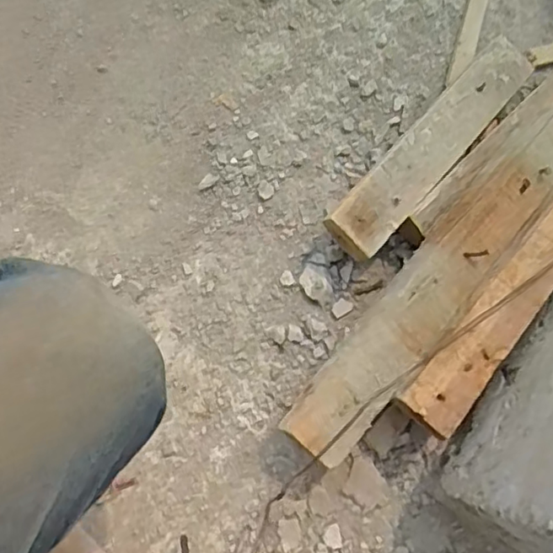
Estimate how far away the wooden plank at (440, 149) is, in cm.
61.2
